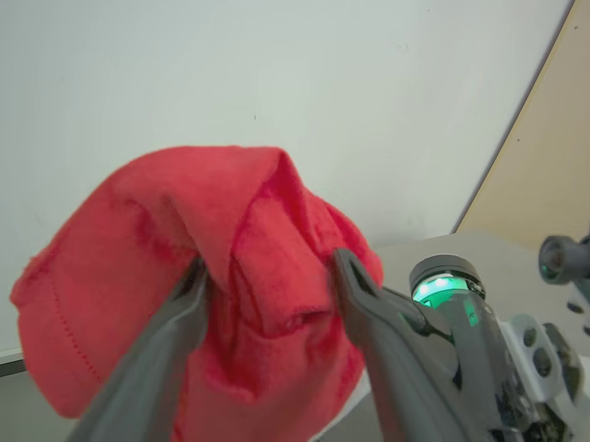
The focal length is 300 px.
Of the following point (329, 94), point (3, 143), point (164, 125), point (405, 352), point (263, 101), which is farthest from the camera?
point (329, 94)

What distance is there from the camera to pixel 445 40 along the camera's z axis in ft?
3.06

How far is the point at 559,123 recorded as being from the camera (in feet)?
4.22

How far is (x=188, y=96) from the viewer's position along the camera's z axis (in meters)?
0.56

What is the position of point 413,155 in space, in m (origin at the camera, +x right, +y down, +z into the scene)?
(0.421, -0.234, 1.111)

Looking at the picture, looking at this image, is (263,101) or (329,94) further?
(329,94)

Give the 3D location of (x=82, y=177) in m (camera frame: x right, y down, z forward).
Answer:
(-0.374, -0.079, 0.494)

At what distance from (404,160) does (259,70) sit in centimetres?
66.1

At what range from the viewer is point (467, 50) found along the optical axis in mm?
1023

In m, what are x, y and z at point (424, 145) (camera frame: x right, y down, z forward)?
(0.463, -0.270, 1.125)

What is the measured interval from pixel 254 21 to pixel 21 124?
0.44 m

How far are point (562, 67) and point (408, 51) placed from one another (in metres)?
0.86

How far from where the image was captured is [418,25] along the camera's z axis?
33.09 inches

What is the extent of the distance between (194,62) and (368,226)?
2.656 ft

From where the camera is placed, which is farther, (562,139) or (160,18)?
(562,139)

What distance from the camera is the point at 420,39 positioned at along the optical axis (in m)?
0.87

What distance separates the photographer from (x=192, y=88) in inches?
21.81

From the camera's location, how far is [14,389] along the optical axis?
21.57 inches

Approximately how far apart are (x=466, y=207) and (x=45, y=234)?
70.45 inches

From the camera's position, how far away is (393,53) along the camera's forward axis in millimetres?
831

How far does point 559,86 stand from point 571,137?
210 millimetres

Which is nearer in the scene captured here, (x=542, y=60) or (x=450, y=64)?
(x=450, y=64)

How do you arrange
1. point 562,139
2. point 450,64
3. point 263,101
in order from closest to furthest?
point 263,101 → point 450,64 → point 562,139
